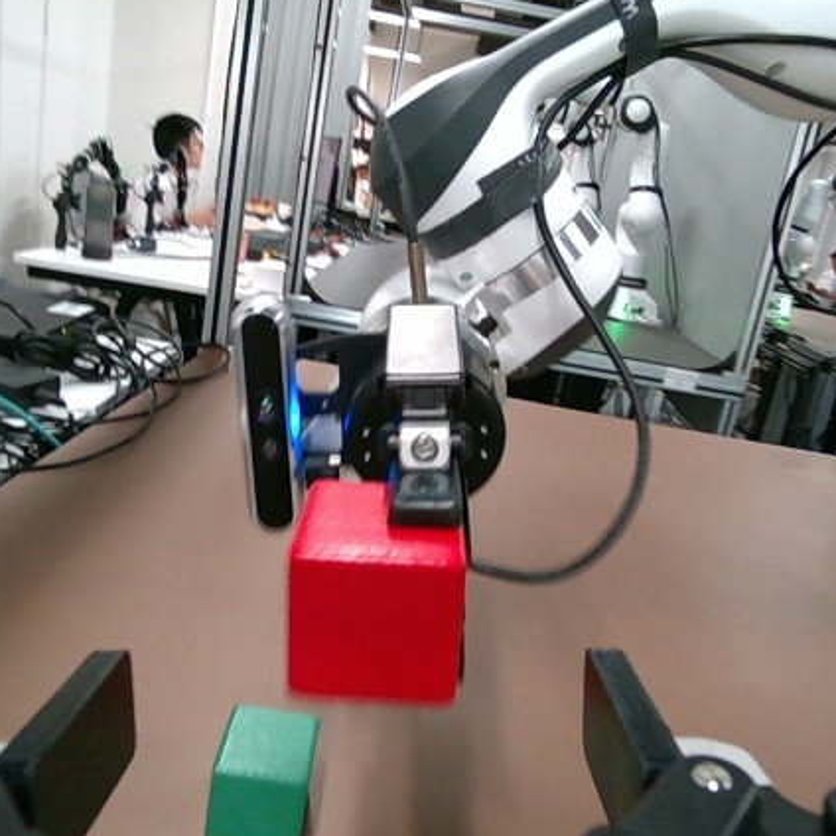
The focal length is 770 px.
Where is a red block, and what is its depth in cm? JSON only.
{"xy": [377, 584], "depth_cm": 28.0}
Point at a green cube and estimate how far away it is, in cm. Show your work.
Position in the image: (259, 789)
Edge pixels: (213, 769), (308, 783)
Size in the image = sqrt((308 - 213)**2 + (783 - 769)**2) = 96 px
Real size ~ 5.0 cm
Distance from the camera = focal length * real size / size in the image = 770 * 5.0 / 96 = 40.1 cm
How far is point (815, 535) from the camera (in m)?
1.024
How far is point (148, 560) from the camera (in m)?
0.685
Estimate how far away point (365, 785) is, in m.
0.470
